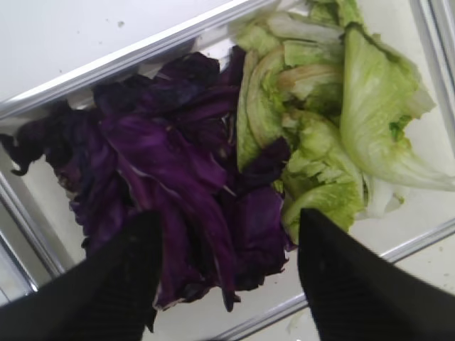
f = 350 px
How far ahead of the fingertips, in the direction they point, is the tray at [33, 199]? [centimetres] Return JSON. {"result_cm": 6.1}
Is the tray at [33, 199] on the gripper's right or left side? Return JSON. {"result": "left"}
